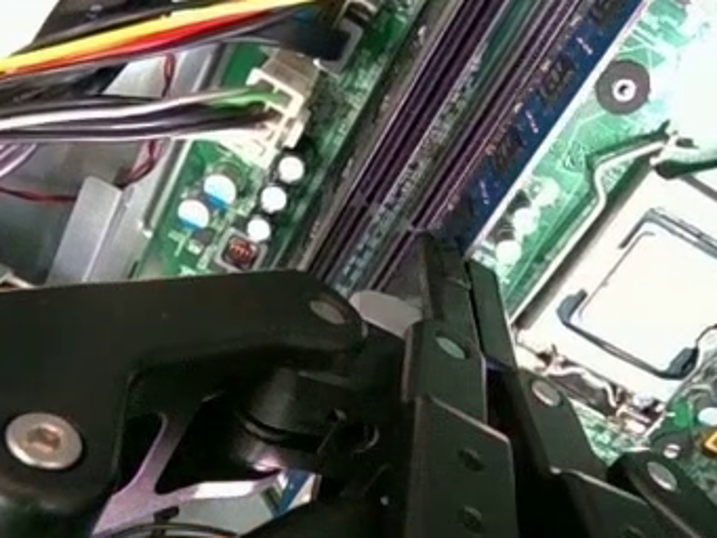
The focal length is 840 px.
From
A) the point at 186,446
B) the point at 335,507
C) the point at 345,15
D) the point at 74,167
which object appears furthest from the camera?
the point at 74,167

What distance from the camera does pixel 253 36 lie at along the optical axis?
5.97 inches

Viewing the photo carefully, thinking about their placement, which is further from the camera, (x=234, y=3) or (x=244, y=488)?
(x=234, y=3)

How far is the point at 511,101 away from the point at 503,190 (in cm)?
2.0

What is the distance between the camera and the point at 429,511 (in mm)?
81

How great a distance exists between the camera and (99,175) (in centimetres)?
22.7

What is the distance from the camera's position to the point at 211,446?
0.113 m

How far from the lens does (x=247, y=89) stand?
0.171 metres

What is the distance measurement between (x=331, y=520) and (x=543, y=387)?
2.33 inches

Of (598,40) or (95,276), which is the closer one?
(598,40)

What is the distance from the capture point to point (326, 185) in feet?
0.657

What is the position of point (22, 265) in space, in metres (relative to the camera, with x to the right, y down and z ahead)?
(-0.097, -0.001, 0.244)

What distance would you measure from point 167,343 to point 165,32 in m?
0.070

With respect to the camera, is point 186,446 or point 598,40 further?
point 598,40

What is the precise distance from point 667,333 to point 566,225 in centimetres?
3.9

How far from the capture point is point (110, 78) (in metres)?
0.155

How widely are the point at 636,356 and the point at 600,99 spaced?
0.068 meters

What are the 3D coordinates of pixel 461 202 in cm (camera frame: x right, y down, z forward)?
(2.5, -1.6, 20.5)

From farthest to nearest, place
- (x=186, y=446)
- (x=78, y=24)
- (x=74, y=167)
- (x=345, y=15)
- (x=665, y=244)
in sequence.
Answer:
(x=74, y=167) > (x=665, y=244) > (x=345, y=15) > (x=78, y=24) > (x=186, y=446)

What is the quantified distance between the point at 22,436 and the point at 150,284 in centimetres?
3.4

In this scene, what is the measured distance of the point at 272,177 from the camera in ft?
0.662

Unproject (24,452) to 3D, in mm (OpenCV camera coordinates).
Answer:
(-29, 16, 72)

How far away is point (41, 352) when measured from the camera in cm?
8.5
